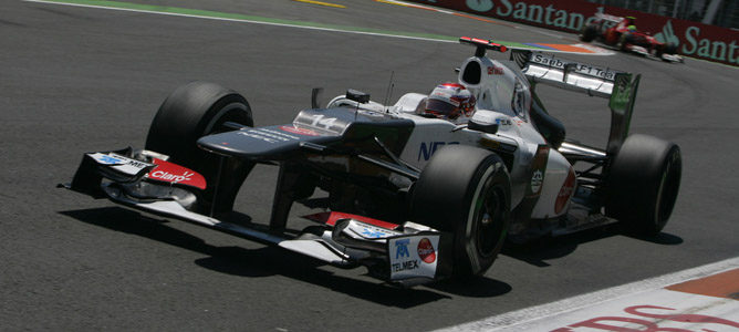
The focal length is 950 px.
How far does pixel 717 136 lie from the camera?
17172 mm

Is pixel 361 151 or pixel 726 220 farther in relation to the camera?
pixel 726 220

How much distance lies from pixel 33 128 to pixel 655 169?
5624 mm

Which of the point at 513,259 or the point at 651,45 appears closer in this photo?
the point at 513,259

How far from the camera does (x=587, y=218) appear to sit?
27.9 ft

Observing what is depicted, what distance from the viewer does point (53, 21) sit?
16359 mm

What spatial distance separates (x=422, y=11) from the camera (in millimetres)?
32156

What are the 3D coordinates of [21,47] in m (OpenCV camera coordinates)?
(-4.92, -1.68, 13.44)

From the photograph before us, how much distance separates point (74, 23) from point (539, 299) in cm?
1269

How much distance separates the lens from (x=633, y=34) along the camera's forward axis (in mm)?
30562

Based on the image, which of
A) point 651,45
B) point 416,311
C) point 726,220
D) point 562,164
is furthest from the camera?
point 651,45

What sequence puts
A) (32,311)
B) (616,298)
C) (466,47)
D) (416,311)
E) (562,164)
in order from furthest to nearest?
(466,47)
(562,164)
(616,298)
(416,311)
(32,311)

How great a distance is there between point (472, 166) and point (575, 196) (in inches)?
133

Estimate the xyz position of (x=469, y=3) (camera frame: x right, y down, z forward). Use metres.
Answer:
(3.83, -6.19, 36.28)

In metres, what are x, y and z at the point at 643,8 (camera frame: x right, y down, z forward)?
(11.01, -6.34, 38.19)

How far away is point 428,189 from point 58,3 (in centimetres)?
1452

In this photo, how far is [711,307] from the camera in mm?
6328

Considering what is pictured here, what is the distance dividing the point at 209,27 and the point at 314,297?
1464cm

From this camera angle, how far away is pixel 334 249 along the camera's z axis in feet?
17.9

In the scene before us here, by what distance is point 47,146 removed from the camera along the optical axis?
816 cm

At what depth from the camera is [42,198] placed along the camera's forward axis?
21.3 ft

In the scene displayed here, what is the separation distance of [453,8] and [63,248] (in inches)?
1251

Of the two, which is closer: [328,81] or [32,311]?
[32,311]
